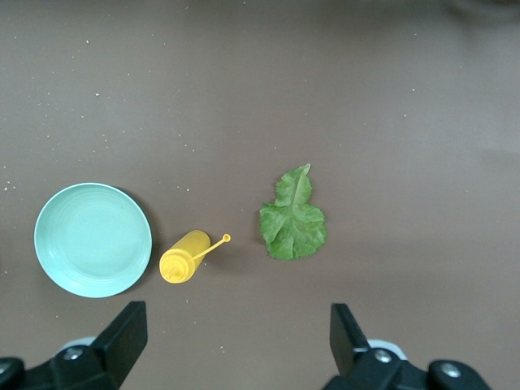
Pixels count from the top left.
Query: Give the position of the yellow squeeze bottle in the camera frame (x right, y down, z forward), in cm.
Result: (-10.6, 8.4, 40.3)
Query: The camera defines the axes x right, y down, z forward. What's the position of the leaf relative to it in cm?
Result: (5.3, 5.6, 53.5)
